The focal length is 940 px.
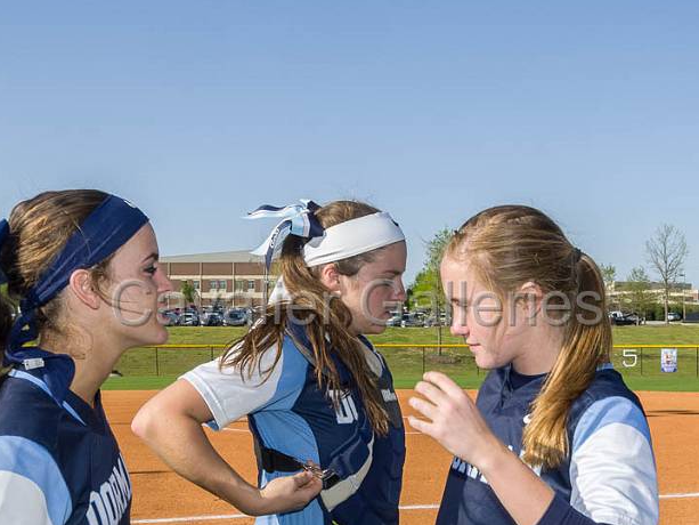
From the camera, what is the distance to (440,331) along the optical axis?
49563 millimetres

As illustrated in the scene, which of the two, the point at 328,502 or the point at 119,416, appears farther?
the point at 119,416

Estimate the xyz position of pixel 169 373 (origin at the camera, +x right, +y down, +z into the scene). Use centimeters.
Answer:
(-743, 459, 3871)

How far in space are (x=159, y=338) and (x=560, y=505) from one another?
124 cm

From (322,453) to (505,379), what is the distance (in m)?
0.70

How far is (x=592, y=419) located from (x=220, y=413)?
126 cm

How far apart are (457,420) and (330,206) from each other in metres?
1.63

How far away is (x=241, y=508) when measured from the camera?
287 centimetres

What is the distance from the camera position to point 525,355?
8.43ft

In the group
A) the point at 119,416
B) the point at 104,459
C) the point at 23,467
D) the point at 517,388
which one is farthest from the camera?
the point at 119,416

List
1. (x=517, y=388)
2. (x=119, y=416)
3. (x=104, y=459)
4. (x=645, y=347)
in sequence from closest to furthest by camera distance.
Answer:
(x=104, y=459)
(x=517, y=388)
(x=119, y=416)
(x=645, y=347)

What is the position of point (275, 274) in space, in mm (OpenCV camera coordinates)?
(-289, 48, 3670)

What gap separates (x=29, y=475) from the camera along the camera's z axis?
5.83ft

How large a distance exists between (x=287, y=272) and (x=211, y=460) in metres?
0.77

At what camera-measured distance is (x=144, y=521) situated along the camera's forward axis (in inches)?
393

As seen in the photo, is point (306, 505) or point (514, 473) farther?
point (306, 505)

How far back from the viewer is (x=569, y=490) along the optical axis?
2260 millimetres

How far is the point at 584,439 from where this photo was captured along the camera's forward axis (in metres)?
2.22

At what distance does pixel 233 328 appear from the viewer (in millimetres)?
58069

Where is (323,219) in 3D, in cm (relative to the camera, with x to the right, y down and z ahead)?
(-10, -16, 351)

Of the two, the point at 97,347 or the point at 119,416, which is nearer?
the point at 97,347

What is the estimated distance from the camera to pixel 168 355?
4209 centimetres

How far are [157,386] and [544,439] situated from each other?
88.3ft
